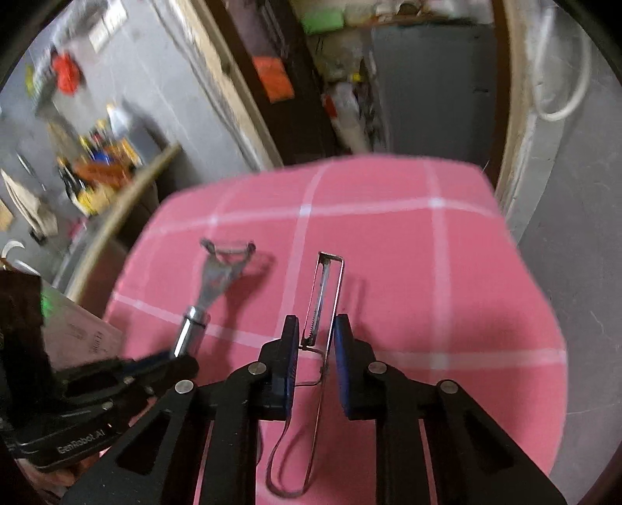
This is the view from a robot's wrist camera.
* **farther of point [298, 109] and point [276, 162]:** point [298, 109]
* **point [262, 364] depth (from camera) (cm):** 7.9
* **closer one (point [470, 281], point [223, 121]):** point [470, 281]
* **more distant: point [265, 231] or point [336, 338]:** point [265, 231]
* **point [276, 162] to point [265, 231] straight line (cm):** 52.6
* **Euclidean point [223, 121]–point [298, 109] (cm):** 80.3
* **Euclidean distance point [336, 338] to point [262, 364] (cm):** 3.6
